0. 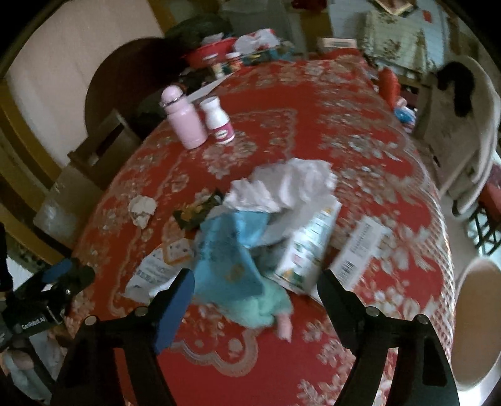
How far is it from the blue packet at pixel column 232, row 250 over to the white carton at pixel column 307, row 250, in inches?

approx 2.9 inches

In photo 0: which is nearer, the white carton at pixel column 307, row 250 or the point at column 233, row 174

The white carton at pixel column 307, row 250 sits closer.

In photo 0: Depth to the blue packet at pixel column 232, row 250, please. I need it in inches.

Depth: 6.9 inches.

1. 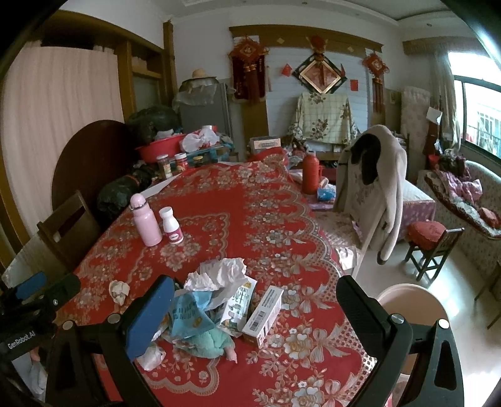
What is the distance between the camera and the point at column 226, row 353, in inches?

10.7 inches, roughly.

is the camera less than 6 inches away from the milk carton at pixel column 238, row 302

No.

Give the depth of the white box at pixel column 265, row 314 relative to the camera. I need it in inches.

Depth: 11.1 inches.

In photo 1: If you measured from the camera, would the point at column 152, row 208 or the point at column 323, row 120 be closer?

The point at column 152, row 208 is nearer.

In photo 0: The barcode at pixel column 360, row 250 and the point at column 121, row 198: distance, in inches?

They're about 20.7 inches apart.

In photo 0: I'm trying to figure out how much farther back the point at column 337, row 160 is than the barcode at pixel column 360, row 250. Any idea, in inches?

by 5.4 inches

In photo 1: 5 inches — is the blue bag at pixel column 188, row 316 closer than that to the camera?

No.

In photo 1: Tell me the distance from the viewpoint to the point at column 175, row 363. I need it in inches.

Depth: 10.0 inches.

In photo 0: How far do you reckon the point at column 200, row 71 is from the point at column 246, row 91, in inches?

~30.3 inches

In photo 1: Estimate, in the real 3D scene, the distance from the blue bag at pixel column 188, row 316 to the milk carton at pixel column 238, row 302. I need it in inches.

It comes to 3.6 inches.

